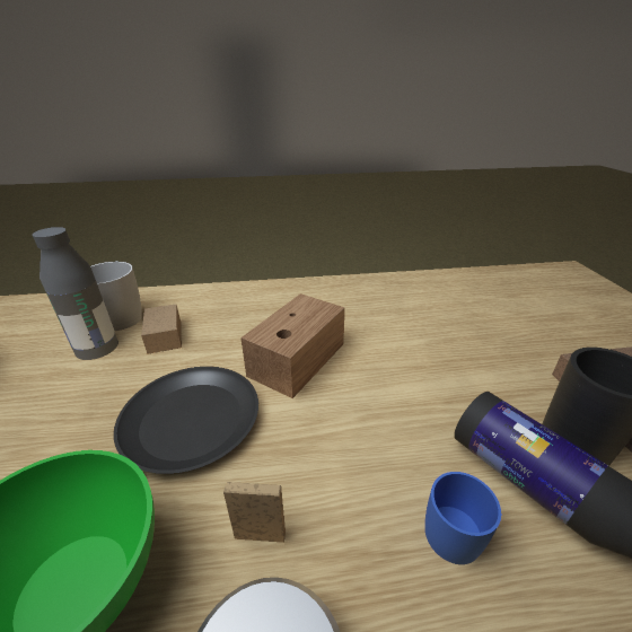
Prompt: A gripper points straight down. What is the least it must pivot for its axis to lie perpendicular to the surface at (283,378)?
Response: 90°

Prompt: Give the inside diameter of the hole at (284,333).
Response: 1.6 centimeters

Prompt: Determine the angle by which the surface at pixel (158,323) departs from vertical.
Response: 90°

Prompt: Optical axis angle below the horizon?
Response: 33°

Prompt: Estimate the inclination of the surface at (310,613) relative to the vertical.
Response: 90°

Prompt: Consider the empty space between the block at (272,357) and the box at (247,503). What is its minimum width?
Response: 13.7 centimeters

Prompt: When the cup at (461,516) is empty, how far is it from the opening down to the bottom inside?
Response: 4.0 centimeters

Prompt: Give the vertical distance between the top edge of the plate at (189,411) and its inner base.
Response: 1.0 centimeters

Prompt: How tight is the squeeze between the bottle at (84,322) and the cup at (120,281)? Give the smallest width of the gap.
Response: 0.5 centimeters

